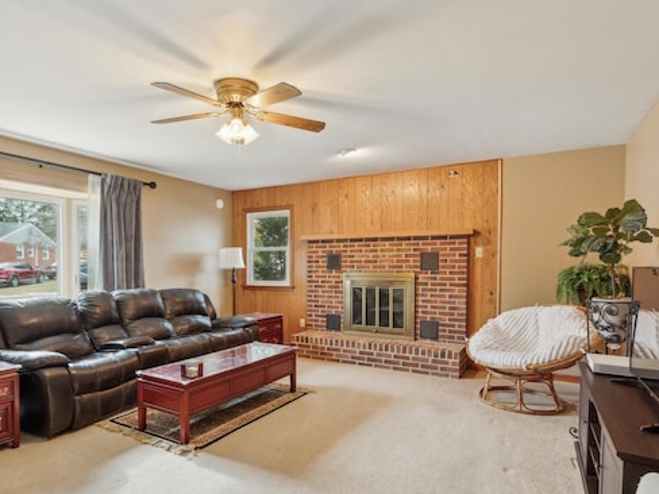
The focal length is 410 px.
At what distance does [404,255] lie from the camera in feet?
17.1

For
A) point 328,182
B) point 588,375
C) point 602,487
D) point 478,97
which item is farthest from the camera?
point 328,182

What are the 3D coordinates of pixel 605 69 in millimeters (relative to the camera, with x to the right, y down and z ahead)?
(1653, -1066, 2601)

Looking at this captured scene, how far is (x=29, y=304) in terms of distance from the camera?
3292mm

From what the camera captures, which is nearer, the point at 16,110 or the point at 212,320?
the point at 16,110

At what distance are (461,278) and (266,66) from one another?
3.43m

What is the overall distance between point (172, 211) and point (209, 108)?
2.65m

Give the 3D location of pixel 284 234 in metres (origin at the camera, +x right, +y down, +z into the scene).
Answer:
(-0.70, -0.19, 6.21)

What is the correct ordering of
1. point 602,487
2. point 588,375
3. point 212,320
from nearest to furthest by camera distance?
point 602,487 → point 588,375 → point 212,320

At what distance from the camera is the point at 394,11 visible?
1.94 meters

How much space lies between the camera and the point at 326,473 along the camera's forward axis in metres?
2.34

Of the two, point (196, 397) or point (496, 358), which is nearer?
point (196, 397)

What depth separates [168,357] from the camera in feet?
11.9

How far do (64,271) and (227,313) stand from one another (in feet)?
8.52

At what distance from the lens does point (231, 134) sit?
2.65m

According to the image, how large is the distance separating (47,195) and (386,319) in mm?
4124

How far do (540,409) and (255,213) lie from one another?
454 centimetres

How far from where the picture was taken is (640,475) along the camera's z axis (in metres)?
1.35

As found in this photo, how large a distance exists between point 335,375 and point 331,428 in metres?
1.46

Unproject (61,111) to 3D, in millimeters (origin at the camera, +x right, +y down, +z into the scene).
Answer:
(-2076, -1048, 3069)

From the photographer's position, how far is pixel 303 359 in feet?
17.1

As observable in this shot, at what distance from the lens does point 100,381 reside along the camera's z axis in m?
2.99

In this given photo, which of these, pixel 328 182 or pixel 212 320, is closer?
pixel 212 320
